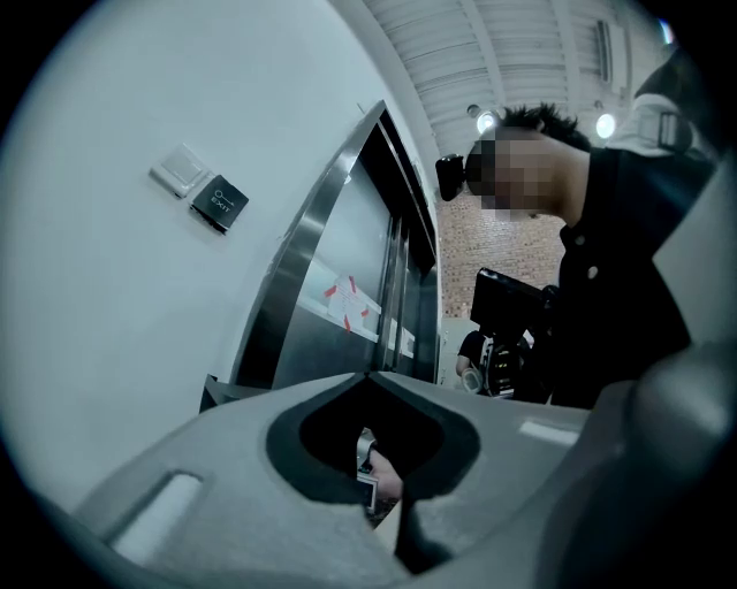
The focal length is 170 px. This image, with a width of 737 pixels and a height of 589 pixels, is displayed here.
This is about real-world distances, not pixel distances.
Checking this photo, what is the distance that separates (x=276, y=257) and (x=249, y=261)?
0.196 feet

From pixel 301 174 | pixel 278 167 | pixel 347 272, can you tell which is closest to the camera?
pixel 278 167

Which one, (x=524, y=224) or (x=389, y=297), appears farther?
(x=524, y=224)

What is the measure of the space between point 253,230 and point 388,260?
1.177m

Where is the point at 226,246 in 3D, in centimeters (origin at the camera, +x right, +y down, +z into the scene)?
(-27.5, -8.8, 27.4)

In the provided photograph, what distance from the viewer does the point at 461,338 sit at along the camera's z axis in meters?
1.949

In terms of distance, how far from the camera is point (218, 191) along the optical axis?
0.243 m

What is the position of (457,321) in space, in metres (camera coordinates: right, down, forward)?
(1.132, 0.377, 2.059)

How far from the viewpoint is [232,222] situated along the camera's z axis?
273mm

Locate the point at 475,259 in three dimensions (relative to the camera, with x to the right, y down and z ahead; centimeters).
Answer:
(186.6, -57.7, 275.7)

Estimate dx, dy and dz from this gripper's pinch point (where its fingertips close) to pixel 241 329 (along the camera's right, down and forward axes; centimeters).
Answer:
(-25.4, 1.9, 17.8)

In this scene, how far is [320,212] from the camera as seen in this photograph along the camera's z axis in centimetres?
44.9

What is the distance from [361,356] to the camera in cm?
95.9

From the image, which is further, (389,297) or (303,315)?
(389,297)

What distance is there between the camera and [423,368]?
1.864m

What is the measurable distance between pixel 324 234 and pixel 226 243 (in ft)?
1.814

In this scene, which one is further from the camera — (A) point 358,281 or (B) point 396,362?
(B) point 396,362

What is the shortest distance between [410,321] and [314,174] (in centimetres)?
165.5

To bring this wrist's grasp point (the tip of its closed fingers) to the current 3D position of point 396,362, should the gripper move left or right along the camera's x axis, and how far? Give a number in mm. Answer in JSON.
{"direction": "right", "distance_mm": 196}

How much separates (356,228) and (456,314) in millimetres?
2140

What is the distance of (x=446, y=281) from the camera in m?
2.828

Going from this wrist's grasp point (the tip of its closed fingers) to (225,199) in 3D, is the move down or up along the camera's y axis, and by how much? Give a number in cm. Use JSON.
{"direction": "up", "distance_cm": 23.4}

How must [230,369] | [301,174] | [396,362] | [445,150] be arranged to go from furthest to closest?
1. [445,150]
2. [396,362]
3. [301,174]
4. [230,369]

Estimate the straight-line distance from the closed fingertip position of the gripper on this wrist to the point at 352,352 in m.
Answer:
0.841

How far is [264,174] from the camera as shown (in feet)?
1.116

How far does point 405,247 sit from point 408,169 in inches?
39.18

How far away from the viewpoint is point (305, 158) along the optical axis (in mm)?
458
